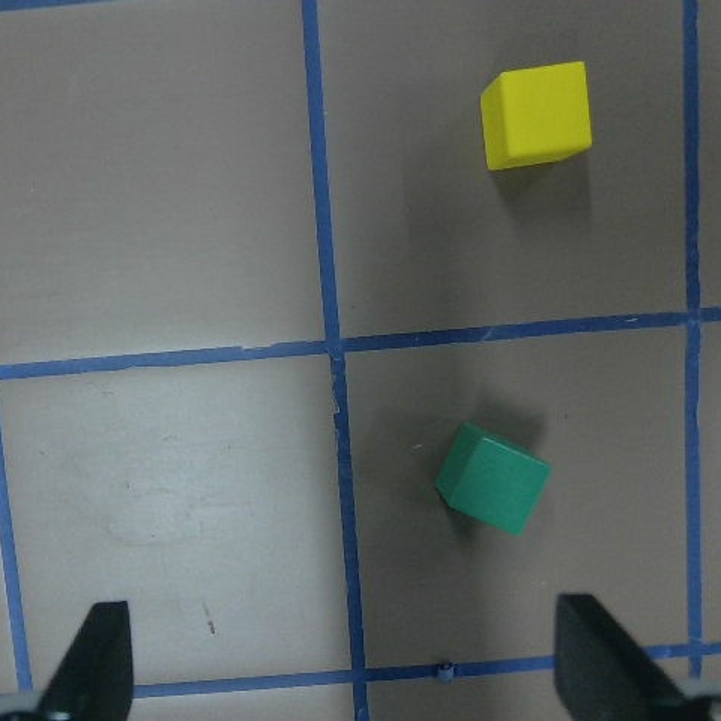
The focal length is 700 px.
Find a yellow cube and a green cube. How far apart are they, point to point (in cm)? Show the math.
Yellow cube: at (535, 108), depth: about 41.1 cm
Green cube: at (491, 479), depth: about 43.3 cm
Difference in the image plane: about 22.4 cm
Depth difference = 43.3 - 41.1 = 2.2 cm
Straight-line distance = sqrt(difference in the image plane^2 + depth difference^2) = sqrt(22.4^2 + 2.2^2) = 22.5 cm
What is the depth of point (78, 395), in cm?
48.1
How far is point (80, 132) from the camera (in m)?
0.460
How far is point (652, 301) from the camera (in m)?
0.471
